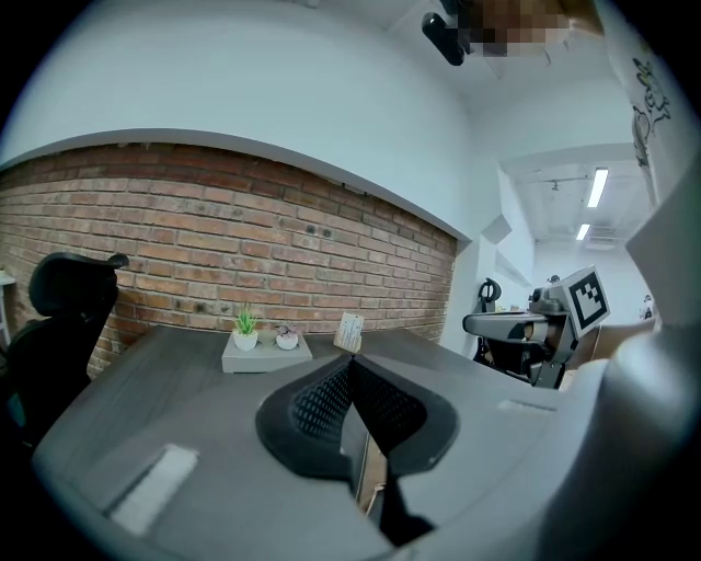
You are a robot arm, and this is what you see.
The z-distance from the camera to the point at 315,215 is 648 millimetres.
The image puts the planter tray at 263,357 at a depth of 375 millimetres.
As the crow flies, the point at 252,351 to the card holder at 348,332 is 346 millimetres.
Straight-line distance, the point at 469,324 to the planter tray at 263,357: 448 millimetres.
